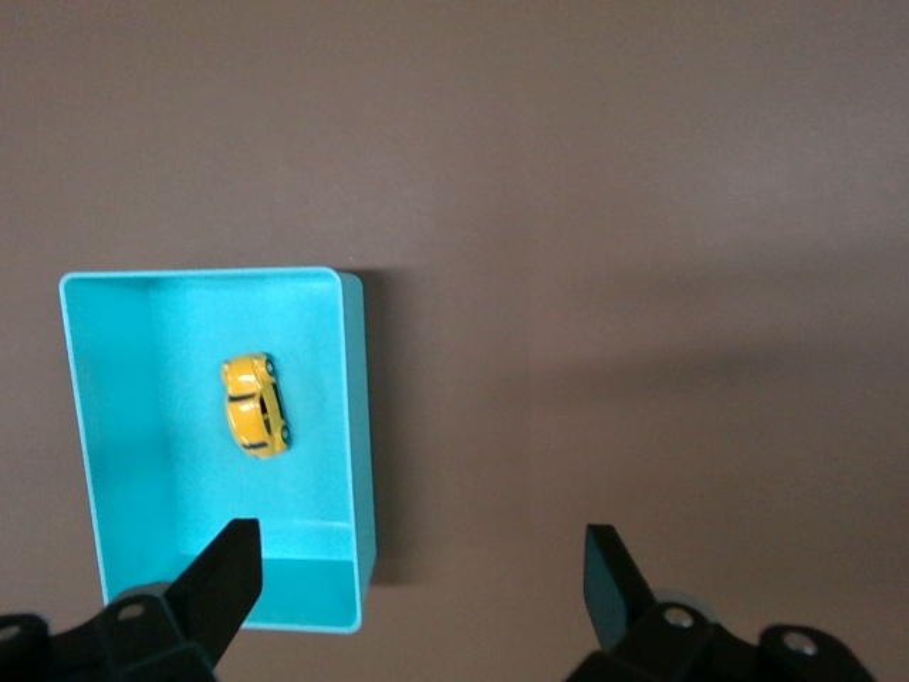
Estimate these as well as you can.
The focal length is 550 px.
(1) How far must the end effector move forward until its tips are level with the yellow beetle car near (257, 422)?
[A] 122 mm
[B] 361 mm
[C] 622 mm
[D] 210 mm
Solution: B
(2) Where's the yellow beetle car near (257, 422) relative to the claw, left or right?
[A] left
[B] right
Solution: A
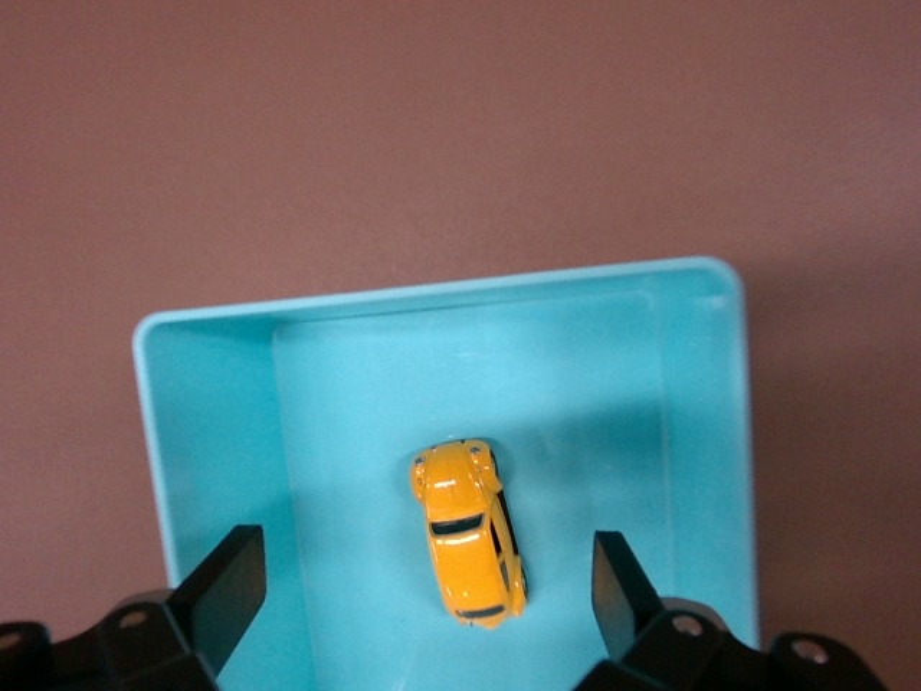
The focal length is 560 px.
(3) How far must the end effector move forward until its tips are level with the car near (455, 482)?
[A] 130 mm
[B] 33 mm
[C] 65 mm
[D] 16 mm
Solution: A
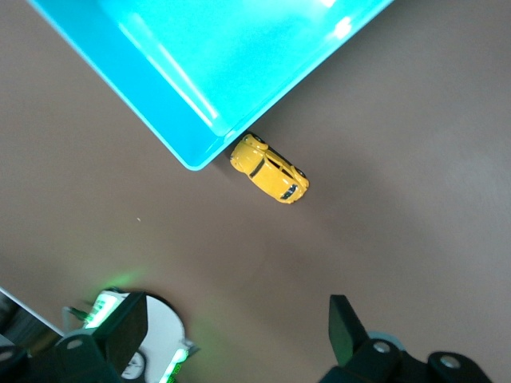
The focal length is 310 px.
(4) How far must the end effector move forward until its tips are level with the yellow beetle car near (283, 181)?
[A] 222 mm
[B] 103 mm
Solution: A
